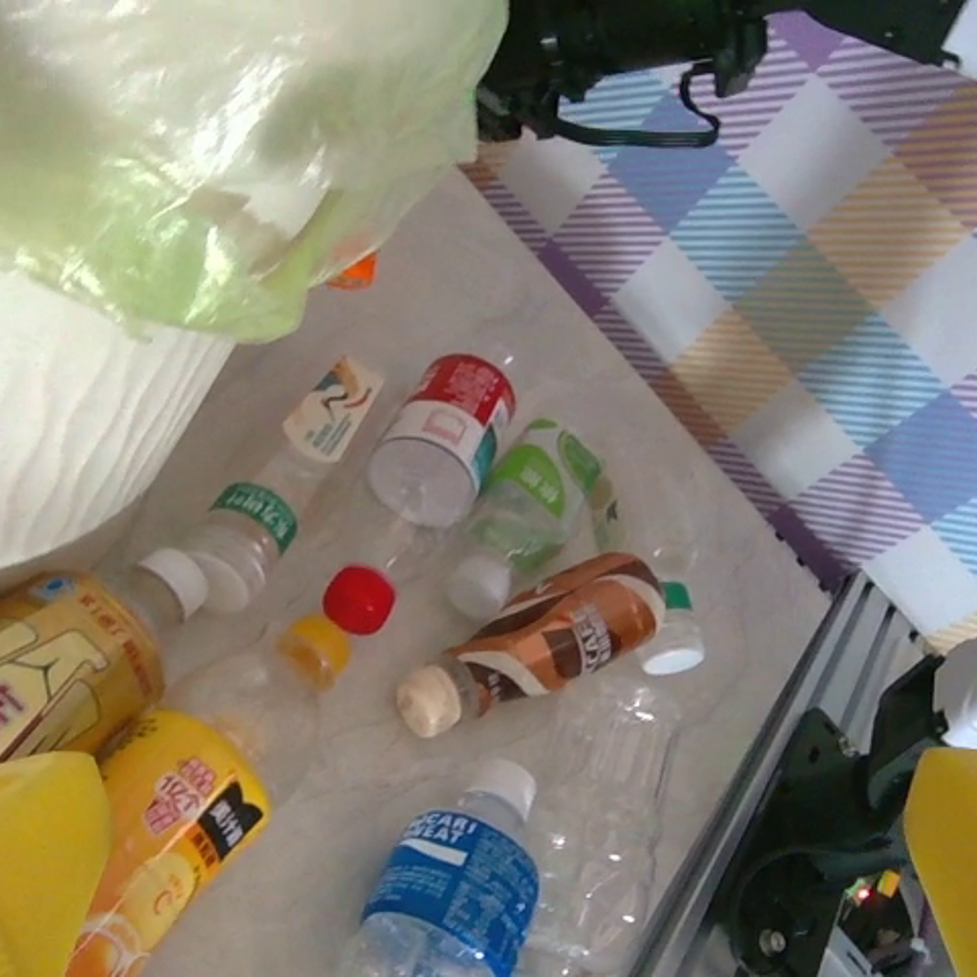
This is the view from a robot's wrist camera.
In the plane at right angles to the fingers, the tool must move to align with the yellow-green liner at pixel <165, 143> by 6 cm to the left and 7 cm up.
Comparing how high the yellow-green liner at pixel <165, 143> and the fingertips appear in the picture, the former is higher.
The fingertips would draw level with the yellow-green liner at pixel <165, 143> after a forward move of 8 cm.
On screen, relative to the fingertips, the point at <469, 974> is lower.
